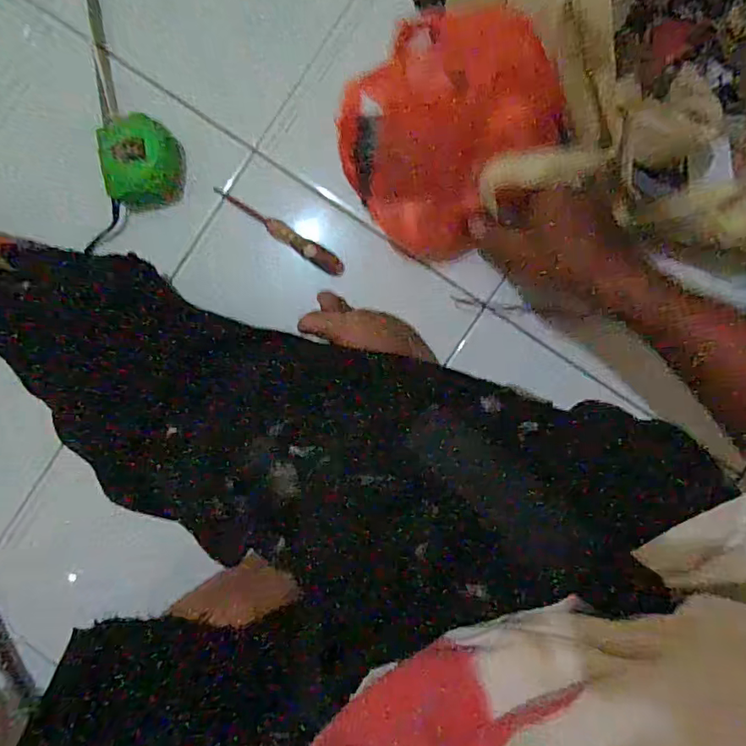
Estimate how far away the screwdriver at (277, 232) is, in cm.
54.6
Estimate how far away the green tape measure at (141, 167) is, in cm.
54.8
